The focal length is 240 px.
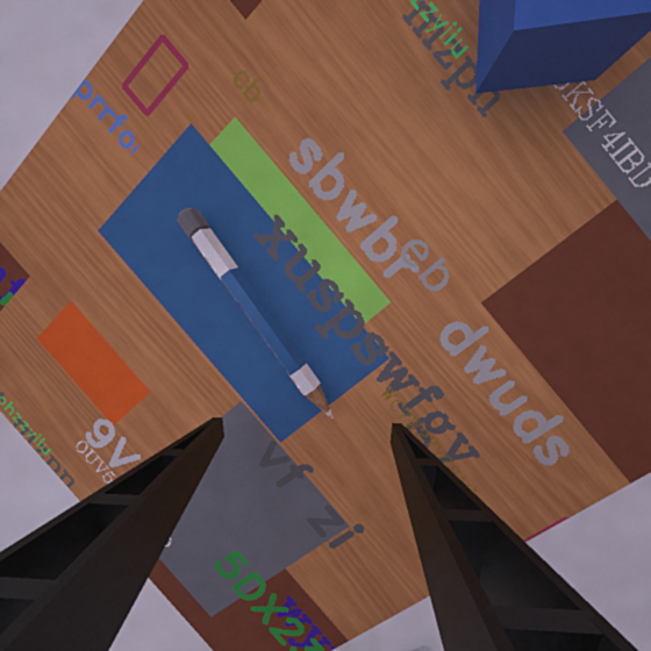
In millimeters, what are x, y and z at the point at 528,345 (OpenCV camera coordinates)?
(75, 8, 89)

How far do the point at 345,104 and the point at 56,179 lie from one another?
12.3 cm

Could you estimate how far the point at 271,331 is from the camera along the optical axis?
0.297 ft

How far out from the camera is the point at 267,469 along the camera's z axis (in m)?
0.11

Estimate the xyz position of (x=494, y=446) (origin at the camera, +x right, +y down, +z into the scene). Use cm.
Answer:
(6.6, 4.8, 9.4)

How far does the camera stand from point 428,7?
0.08 metres

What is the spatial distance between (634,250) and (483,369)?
0.06 m

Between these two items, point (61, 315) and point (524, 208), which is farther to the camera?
point (61, 315)

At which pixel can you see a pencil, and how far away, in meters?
(252,306), 0.090 meters

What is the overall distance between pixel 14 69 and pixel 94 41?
0.125 ft

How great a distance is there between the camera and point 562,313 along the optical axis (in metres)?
0.09

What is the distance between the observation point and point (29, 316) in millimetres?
111

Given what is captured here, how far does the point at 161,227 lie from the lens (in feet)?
0.32

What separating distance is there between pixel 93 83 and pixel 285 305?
11.5cm

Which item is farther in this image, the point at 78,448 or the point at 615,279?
the point at 78,448

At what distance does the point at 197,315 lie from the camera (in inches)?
4.00

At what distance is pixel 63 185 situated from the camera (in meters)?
0.10

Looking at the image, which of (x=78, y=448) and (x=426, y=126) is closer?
(x=426, y=126)
